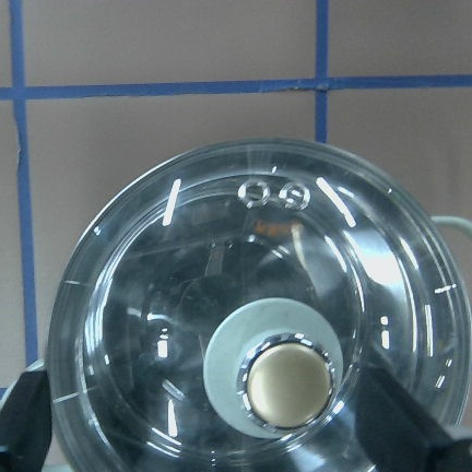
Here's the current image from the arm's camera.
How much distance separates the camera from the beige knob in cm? around 22.6 cm
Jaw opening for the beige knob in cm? around 3.8 cm
